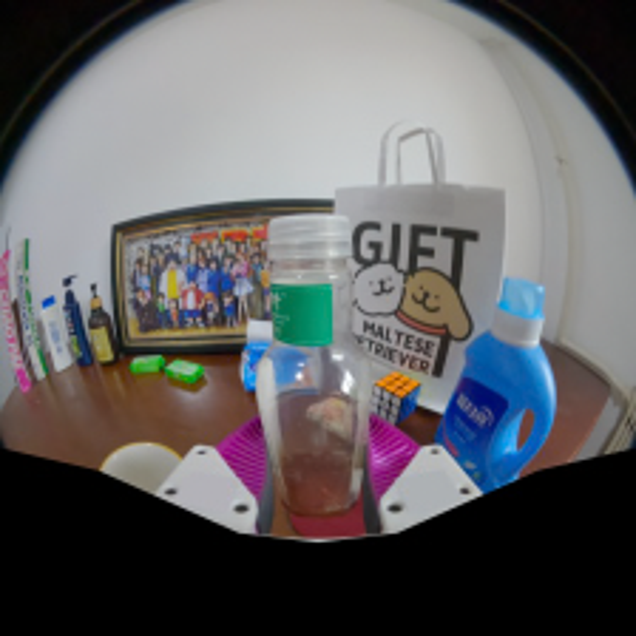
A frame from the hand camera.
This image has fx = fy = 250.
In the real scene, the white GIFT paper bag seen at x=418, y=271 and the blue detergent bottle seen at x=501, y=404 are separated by 8 inches, point to point.
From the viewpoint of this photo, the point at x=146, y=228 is 18 inches away.
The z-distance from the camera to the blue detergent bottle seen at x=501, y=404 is 7 inches.
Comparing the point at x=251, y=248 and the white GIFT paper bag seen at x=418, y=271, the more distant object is the point at x=251, y=248.
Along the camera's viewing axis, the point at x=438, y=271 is 12 inches out.
